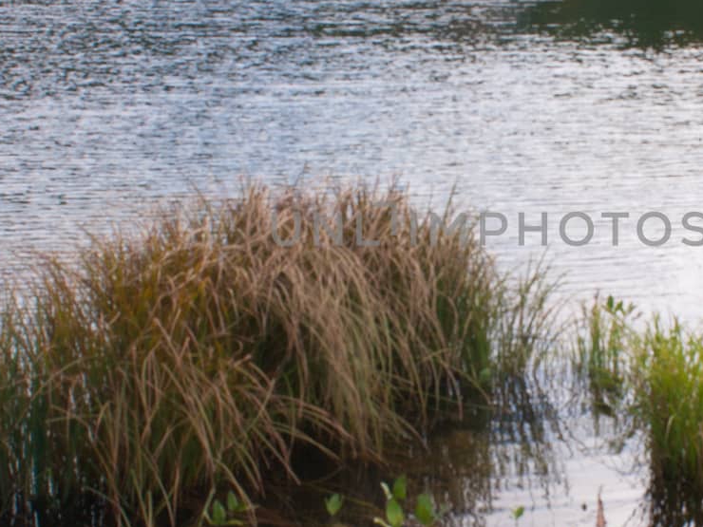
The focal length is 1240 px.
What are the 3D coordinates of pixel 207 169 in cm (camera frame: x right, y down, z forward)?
(-179, -119, 1578)

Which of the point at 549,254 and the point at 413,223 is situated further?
the point at 549,254

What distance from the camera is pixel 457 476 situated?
6924mm

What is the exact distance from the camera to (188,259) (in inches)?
268

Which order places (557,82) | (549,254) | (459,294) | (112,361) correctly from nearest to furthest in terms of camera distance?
(112,361) < (459,294) < (549,254) < (557,82)

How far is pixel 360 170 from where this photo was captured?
15.4 metres

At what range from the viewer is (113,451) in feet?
20.2

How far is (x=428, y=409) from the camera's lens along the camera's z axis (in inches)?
303

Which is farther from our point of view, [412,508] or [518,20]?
[518,20]

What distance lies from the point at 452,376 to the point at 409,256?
790 millimetres

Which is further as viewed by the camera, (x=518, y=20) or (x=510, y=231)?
(x=518, y=20)

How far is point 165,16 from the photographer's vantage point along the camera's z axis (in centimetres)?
3513

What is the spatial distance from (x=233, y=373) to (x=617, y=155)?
1026 cm

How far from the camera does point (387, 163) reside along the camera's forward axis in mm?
15668

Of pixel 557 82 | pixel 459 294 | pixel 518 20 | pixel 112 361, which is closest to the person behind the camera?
pixel 112 361

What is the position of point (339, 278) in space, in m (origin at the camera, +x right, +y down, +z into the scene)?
(-0.06, 0.08, 6.94)

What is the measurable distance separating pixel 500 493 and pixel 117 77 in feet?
62.6

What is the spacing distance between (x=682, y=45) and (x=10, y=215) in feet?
56.6

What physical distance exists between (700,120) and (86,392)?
13.4 m

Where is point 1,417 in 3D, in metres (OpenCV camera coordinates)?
(-1.76, 0.78, 6.52)

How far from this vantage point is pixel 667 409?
6.60m

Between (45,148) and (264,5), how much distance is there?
21.2 meters

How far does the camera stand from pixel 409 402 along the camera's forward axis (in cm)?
758
